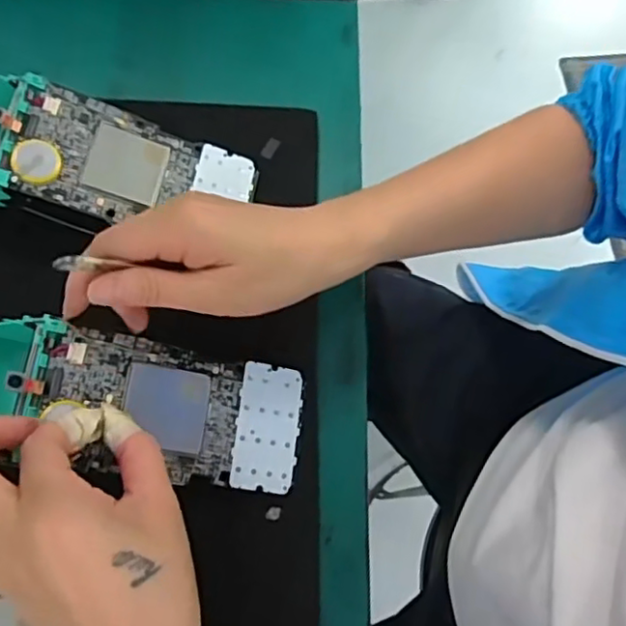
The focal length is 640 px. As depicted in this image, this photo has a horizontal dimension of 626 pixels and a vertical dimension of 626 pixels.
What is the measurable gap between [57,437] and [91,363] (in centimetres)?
5.2

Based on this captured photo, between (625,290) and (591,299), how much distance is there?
0.094 feet

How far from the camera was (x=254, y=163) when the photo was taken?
394 millimetres

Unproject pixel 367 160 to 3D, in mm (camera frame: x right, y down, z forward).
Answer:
(130, -364, 1542)

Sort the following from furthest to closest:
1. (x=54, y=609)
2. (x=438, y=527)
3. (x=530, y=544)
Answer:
1. (x=438, y=527)
2. (x=530, y=544)
3. (x=54, y=609)

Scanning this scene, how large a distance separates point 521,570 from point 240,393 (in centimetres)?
19.4

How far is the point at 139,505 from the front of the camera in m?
0.260

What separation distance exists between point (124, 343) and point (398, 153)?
4.355 ft

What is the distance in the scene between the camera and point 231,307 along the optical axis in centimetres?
29.8

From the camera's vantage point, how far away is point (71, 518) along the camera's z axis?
233 millimetres

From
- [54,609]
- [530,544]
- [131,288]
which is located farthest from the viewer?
[530,544]

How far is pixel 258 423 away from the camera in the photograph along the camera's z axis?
1.100ft

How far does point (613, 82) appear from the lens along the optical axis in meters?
0.355

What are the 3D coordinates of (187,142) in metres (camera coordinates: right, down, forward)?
(-0.074, -0.101, 0.379)

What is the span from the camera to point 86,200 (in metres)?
0.347

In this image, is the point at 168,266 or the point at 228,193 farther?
the point at 228,193

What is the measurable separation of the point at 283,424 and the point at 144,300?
101 mm

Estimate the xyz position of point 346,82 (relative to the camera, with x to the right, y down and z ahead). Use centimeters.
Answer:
(2.3, -16.0, 44.9)

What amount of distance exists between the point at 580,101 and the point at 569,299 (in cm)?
11.2

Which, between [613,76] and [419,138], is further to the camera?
[419,138]

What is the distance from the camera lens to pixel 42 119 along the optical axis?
0.348 m

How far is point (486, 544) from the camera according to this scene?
16.53 inches

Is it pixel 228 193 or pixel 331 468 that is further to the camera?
pixel 228 193
